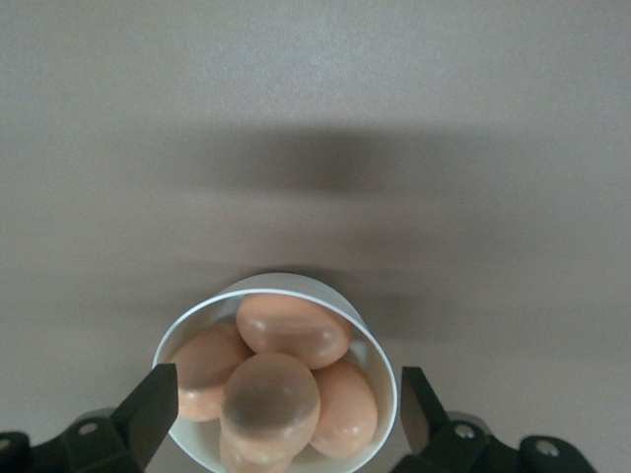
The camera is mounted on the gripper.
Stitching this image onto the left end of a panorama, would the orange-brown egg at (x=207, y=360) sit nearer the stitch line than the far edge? no
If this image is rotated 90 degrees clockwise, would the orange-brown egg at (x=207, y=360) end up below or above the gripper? above
